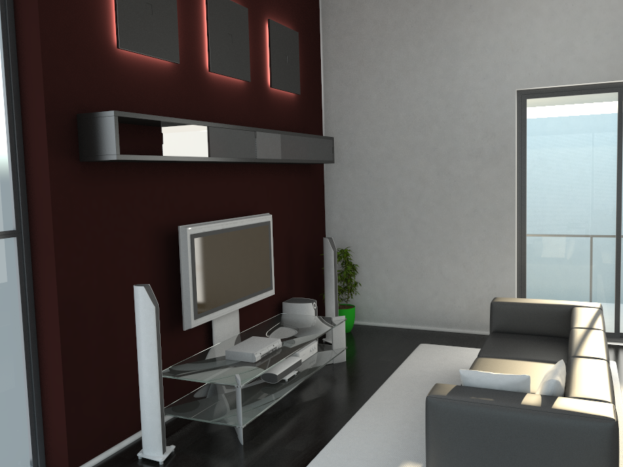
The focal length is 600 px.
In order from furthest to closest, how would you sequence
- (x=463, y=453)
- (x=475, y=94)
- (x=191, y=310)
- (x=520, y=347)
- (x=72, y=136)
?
(x=475, y=94)
(x=520, y=347)
(x=191, y=310)
(x=72, y=136)
(x=463, y=453)

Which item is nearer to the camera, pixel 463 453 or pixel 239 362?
pixel 463 453

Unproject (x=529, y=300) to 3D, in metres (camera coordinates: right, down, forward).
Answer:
(1.95, 0.60, 5.44)

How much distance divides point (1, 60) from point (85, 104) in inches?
21.0

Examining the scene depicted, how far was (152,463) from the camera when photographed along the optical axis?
12.9ft

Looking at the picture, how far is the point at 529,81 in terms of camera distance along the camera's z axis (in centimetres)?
639

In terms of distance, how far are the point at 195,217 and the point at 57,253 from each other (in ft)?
4.79

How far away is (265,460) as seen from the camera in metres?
3.94

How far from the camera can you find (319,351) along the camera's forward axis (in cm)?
587

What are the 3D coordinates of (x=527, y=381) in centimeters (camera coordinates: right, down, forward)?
(116, 79, 324)

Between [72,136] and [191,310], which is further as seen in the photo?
[191,310]

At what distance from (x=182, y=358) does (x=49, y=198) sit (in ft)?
5.95

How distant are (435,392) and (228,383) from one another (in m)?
1.55

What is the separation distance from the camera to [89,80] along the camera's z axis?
3.88m

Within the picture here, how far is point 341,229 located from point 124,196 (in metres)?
3.65

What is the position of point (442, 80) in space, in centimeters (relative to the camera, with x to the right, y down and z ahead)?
(147, -172, 676)

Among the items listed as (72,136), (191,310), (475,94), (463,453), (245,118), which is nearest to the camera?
(463,453)

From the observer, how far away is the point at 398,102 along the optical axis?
6986 mm

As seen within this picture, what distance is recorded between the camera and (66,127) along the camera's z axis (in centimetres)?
371

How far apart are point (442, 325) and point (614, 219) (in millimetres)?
2154

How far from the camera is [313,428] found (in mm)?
4427

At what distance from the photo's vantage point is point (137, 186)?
14.2 feet

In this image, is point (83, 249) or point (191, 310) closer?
point (83, 249)
